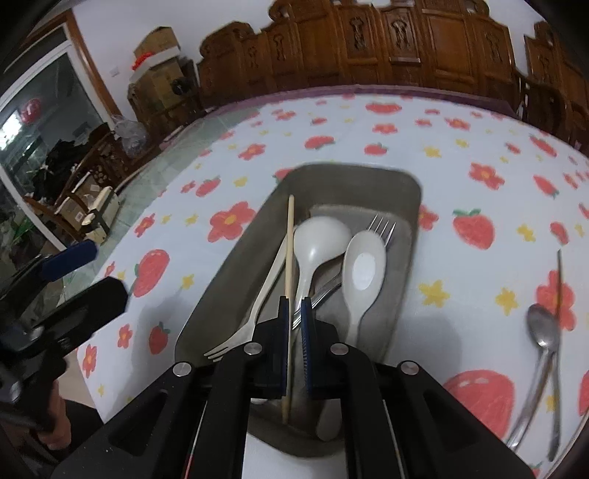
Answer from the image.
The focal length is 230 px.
Now find how far the metal tray at pixel (405, 192) is from the spot at (274, 430). -> Approximately 21.1 cm.
I'm trying to figure out how much farther back the spot at (244, 75) is than the spot at (331, 307). Any idea? -> Approximately 102.9 cm.
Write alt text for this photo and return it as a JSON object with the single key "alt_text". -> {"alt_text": "A black robot gripper reaches over a grey container of utensils on a table with a strawberry-and-flower print cloth."}
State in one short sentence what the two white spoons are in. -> The two white spoons are in the grey container.
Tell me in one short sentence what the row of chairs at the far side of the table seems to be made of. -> The chairs seem to be made of dark brown carved wood.
